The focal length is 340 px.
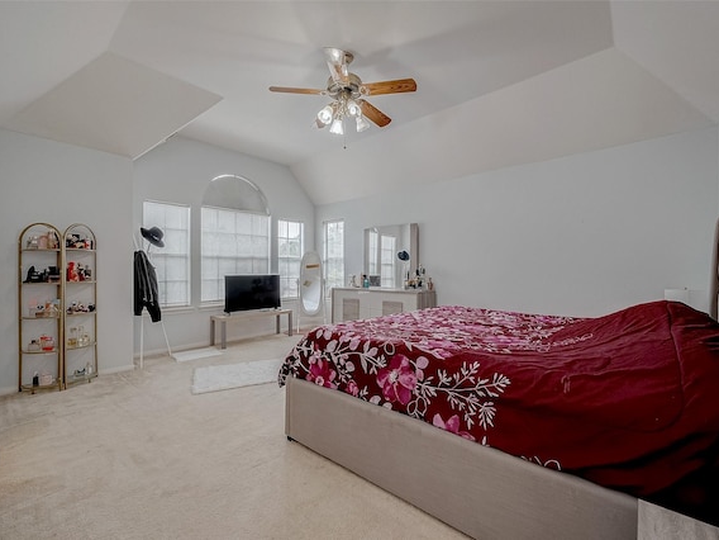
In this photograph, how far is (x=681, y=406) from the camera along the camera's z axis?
42.1 inches

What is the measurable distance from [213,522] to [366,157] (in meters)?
4.90

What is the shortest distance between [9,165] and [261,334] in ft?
12.4

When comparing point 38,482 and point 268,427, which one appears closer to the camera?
point 38,482

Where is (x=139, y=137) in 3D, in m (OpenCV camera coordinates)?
(-2.45, -1.48, 3.83)

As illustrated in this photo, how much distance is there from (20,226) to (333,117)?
329cm

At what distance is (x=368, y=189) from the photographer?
6018 mm

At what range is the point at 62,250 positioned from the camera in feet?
11.5

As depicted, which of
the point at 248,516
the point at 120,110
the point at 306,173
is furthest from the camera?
the point at 306,173

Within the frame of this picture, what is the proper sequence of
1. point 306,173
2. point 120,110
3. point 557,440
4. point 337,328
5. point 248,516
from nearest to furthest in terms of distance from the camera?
point 557,440
point 248,516
point 337,328
point 120,110
point 306,173

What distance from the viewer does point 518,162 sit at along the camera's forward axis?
4401mm

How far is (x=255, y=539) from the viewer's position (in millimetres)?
1557

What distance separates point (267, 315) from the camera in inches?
225

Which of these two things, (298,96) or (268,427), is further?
(298,96)

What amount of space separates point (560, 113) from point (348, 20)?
2.44 m

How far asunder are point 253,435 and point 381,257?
3.93 meters

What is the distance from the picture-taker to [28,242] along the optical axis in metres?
3.44

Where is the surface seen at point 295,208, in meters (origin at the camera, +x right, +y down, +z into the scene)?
(-1.24, -1.20, 6.65)

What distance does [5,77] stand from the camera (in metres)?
2.57

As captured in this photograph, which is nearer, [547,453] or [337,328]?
[547,453]

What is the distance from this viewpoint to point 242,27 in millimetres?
2592

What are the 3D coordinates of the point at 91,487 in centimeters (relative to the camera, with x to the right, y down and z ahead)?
(-150, 122, 193)

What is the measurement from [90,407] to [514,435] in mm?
3437
